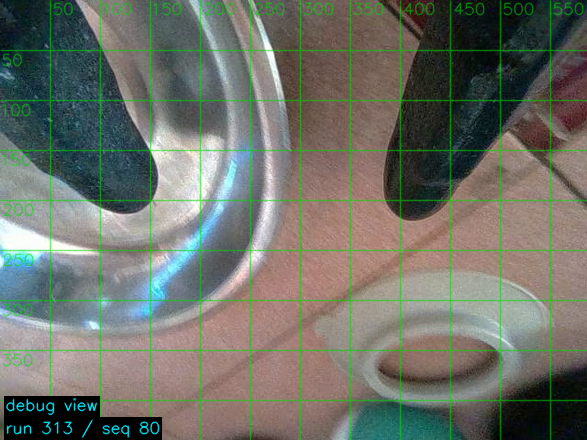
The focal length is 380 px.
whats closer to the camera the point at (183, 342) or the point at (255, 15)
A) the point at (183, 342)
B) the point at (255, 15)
B
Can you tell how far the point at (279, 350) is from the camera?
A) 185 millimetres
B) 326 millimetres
A
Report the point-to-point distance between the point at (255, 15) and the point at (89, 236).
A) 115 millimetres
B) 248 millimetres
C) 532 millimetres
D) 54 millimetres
A
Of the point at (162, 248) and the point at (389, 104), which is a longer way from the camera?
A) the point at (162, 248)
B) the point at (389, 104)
A
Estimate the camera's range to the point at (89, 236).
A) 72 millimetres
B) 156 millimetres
B
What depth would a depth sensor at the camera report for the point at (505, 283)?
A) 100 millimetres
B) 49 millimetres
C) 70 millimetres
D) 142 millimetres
D
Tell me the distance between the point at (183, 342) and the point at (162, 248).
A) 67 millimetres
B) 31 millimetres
A
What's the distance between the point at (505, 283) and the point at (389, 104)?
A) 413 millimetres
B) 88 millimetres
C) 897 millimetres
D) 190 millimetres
B
